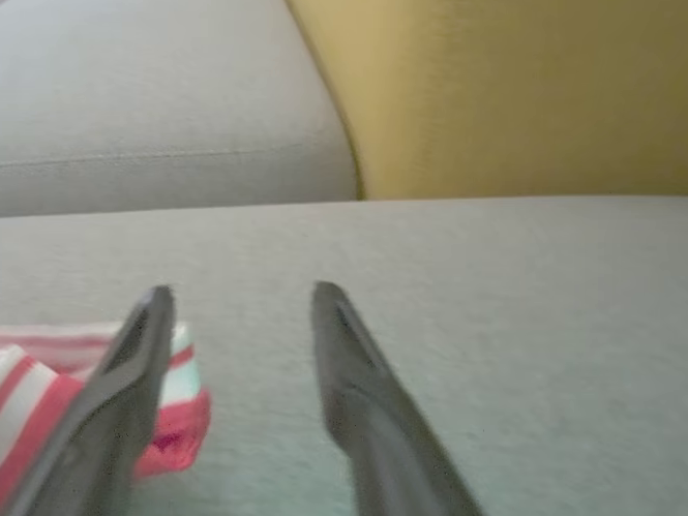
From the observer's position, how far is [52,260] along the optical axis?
0.246m

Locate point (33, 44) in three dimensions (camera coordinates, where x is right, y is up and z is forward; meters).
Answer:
(-0.373, 0.262, 0.557)

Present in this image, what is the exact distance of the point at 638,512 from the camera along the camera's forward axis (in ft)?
0.574

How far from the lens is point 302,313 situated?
22.8cm

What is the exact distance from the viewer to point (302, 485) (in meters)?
0.163

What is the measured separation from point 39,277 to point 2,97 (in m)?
0.341

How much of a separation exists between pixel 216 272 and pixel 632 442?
17.8cm

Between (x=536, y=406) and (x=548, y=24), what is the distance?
281mm

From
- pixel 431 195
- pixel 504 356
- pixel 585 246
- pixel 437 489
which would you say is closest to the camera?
pixel 437 489

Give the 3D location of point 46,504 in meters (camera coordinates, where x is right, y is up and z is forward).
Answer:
(-0.038, -0.032, 0.060)

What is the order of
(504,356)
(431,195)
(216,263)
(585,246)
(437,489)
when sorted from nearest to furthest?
(437,489) → (504,356) → (216,263) → (585,246) → (431,195)

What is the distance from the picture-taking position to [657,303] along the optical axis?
0.863 ft

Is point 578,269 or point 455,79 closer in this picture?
point 578,269

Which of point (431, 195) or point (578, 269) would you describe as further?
point (431, 195)

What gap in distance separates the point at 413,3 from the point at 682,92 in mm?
207

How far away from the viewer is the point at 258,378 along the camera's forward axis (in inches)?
7.65

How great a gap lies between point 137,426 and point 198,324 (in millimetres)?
140

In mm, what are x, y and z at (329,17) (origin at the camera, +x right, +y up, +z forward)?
(-20, 316, 679)

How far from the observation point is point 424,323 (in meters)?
0.231

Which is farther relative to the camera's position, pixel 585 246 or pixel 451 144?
pixel 451 144

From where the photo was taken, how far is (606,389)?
0.702 ft

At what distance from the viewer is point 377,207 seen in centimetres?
32.5

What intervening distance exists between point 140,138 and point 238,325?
0.300 metres
